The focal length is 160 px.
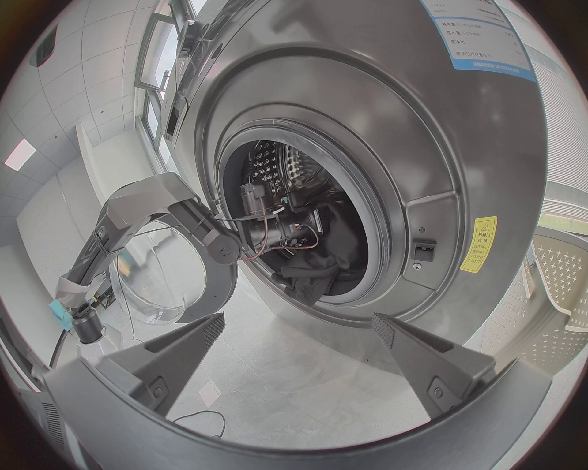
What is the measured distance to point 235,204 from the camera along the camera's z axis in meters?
0.32

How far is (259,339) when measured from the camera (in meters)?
0.58

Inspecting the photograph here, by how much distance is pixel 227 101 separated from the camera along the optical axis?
6.07 inches

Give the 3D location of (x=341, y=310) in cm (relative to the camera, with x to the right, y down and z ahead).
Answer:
(8.9, 14.3, 27.5)

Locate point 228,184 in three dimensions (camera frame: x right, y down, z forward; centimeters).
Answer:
(-12.3, -9.3, 27.4)

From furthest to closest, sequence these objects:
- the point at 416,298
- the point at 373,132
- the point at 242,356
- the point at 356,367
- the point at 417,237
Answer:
the point at 242,356 → the point at 356,367 → the point at 416,298 → the point at 417,237 → the point at 373,132

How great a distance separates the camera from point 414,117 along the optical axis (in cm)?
7.2

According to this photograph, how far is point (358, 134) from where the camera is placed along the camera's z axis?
10.6cm

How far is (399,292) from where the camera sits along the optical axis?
0.545 feet

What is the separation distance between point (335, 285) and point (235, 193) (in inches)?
10.54

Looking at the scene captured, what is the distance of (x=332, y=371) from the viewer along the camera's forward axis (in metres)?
0.39

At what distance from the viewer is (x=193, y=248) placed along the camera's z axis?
1.157 ft

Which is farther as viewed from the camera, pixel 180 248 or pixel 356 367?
pixel 356 367

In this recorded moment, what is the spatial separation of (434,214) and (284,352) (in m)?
0.62

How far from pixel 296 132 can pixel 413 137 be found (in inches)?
3.93

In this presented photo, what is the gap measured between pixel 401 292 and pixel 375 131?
176 millimetres

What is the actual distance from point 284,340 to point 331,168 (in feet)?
2.06

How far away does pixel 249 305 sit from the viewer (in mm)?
773

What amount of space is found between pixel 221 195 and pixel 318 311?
0.32m

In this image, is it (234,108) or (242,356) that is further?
(242,356)

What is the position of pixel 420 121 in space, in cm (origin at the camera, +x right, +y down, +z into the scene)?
(8.1, -7.3, 7.1)

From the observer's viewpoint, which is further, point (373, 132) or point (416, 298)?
point (416, 298)

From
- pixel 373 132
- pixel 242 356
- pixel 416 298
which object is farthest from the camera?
pixel 242 356
